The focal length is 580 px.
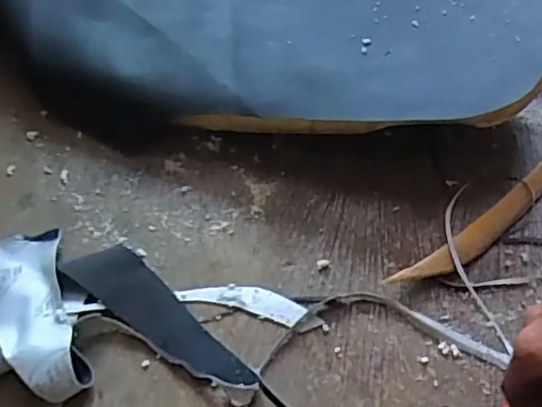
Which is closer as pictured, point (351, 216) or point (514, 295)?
point (514, 295)

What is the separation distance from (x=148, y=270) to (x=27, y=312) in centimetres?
10.2

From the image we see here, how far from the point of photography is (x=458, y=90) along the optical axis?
50.8 centimetres

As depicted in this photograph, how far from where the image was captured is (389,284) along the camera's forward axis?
527mm

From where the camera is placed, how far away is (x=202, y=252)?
588mm

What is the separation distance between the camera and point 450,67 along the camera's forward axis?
1.728ft

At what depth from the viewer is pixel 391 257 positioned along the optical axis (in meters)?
0.55

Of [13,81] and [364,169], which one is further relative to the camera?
[13,81]

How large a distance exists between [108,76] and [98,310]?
242mm

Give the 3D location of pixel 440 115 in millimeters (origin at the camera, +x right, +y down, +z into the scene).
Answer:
(152, -78, 501)

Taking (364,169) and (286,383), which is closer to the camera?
(286,383)

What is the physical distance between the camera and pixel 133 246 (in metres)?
0.60

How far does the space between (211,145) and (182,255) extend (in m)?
0.12

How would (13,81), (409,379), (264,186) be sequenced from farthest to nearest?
(13,81), (264,186), (409,379)

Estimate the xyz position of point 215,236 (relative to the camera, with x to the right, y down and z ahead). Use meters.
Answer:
(-0.050, 0.030, 0.593)

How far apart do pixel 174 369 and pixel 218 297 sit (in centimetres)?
6.8

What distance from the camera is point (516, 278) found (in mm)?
513

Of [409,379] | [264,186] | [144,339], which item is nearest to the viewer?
[409,379]

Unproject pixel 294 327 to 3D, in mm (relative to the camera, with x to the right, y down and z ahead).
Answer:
(24, 107, 531)

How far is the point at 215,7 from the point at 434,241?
370 mm

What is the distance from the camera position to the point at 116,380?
1.788 feet

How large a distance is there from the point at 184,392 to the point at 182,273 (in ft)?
0.35

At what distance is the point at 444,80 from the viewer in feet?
1.71
